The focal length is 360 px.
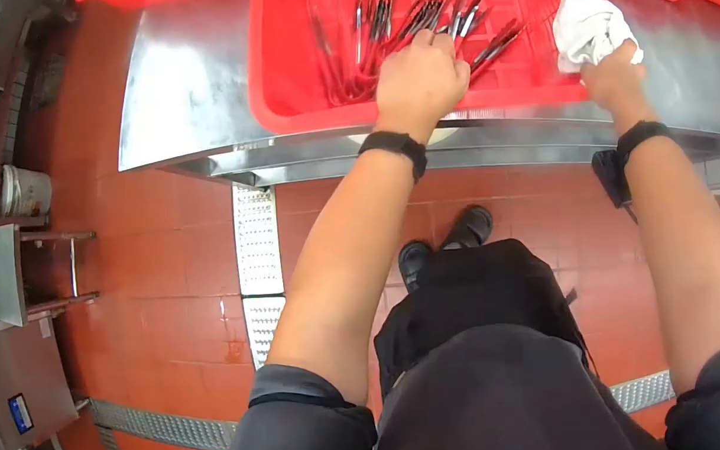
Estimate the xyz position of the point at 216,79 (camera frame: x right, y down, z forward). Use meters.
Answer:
(-0.287, -0.274, 0.623)

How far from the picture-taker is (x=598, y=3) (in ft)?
1.162

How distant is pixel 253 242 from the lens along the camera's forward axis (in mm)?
1468

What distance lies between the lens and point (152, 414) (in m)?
1.596

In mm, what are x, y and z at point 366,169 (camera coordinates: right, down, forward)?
(5, -49, 320)

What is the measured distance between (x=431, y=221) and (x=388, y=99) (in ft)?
3.594

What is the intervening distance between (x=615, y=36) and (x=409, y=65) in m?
0.287

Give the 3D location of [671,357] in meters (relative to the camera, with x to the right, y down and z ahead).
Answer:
(0.229, 0.101, 0.185)

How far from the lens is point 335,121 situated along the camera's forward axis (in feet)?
1.523

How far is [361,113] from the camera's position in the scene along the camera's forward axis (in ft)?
1.542

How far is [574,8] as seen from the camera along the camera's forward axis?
37.2 cm

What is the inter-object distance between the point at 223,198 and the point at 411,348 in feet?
3.979

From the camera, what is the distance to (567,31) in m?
0.396

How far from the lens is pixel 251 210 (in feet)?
4.786

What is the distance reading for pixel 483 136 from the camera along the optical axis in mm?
924
